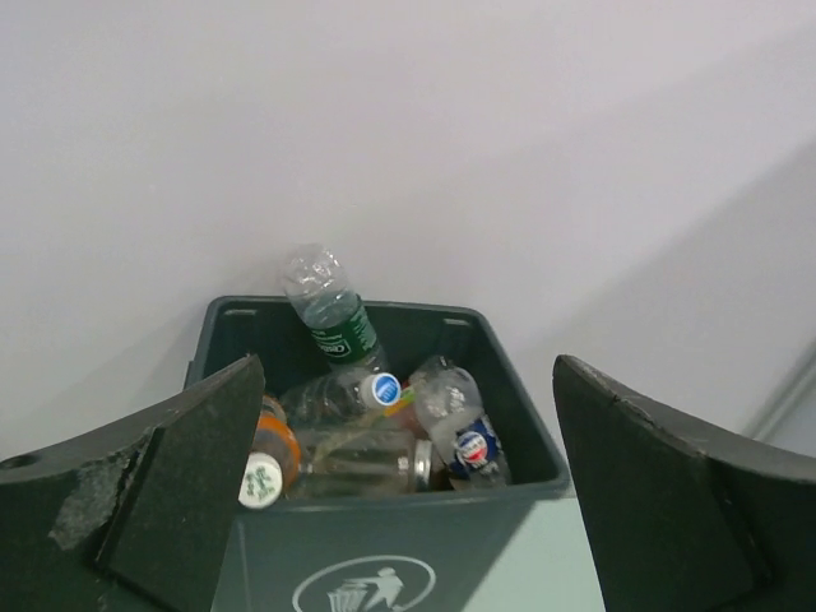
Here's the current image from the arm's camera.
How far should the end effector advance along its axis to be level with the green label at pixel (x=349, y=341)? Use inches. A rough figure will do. 8
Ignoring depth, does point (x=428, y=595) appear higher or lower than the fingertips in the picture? lower
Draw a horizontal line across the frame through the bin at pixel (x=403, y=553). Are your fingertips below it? no
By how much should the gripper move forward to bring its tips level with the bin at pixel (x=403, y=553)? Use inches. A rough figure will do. 1
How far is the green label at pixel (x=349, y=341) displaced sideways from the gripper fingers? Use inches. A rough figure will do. left 2
